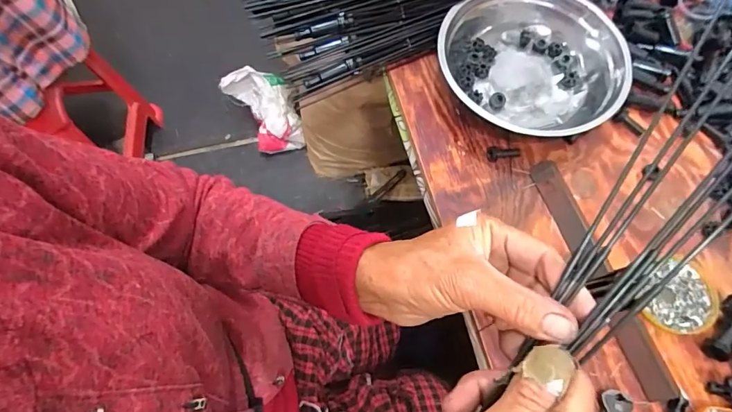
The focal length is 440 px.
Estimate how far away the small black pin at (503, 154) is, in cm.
52.2
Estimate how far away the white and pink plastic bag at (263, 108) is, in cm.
131.1
